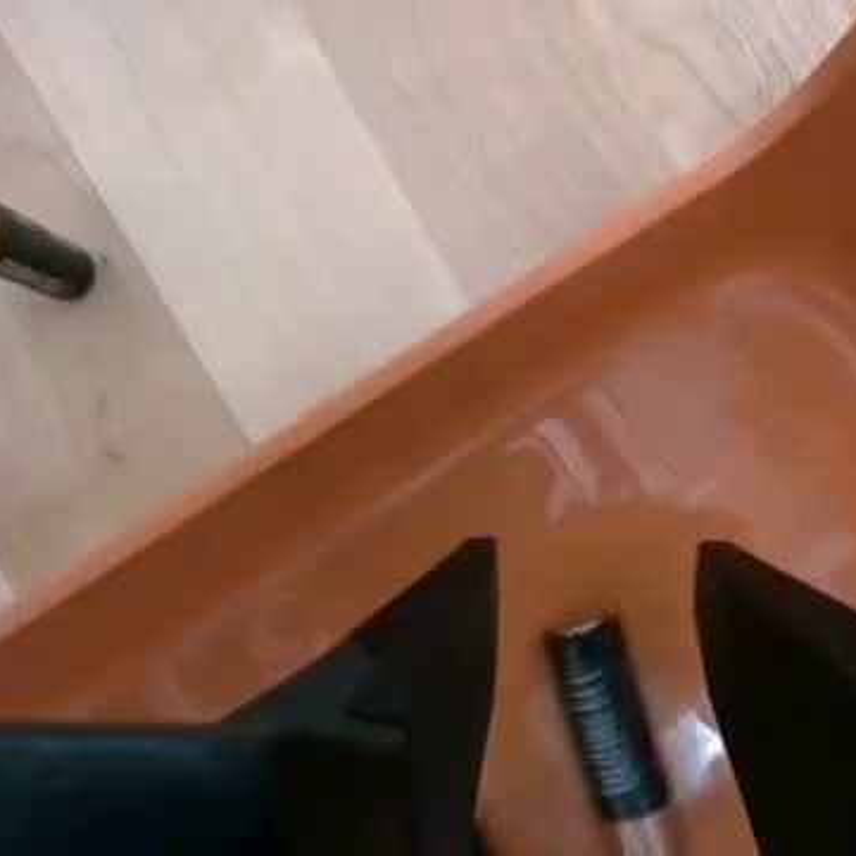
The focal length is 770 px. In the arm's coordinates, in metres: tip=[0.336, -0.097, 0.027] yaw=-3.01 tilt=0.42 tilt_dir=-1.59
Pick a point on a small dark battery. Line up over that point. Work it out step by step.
Small dark battery: pixel (598, 693)
Going straight down, the gripper lands at: (584, 545)
Gap right in the picture ~ 0.002 m
Gap up in the picture ~ -0.023 m
Picture right, in the arm's axes = (cos(yaw), sin(yaw)) = (cos(-3.01), sin(-3.01)) = (-0.991, -0.131)
Picture up, in the arm's axes = (-sin(yaw), cos(yaw)) = (0.131, -0.991)
Move = gap right * picture right + gap up * picture up = 0.002 * (-0.991, -0.131) + (-0.023) * (0.131, -0.991) = (-0.005, 0.023) m
New position = tip + move = (0.336, -0.097) + (-0.005, 0.023) = (0.331, -0.074) m
Distance to move = sqrt((-0.005)**2 + 0.023**2) = 0.024 m
Lined up to begin with (within 0.02 m)? 0.024 >= 0.02, so no
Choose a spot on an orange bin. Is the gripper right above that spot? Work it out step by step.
Orange bin: pixel (854, 367)
Going straight down, the gripper lands at: (584, 545)
Gap right in the picture ~ 0.049 m
Gap up in the picture ~ 0.032 m
Picture right, in the arm's axes = (cos(yaw), sin(yaw)) = (cos(-3.01), sin(-3.01)) = (-0.991, -0.131)
Picture up, in the arm's axes = (-sin(yaw), cos(yaw)) = (0.131, -0.991)
Move = gap right * picture right + gap up * picture up = 0.049 * (-0.991, -0.131) + 0.032 * (0.131, -0.991) = (-0.044, -0.038) m
New position = tip + move = (0.336, -0.097) + (-0.044, -0.038) = (0.292, -0.135) m
Distance to move = sqrt((-0.044)**2 + (-0.038)**2) = 0.058 m
Lined up (within 0.02 m)? 0.058 >= 0.02, so no
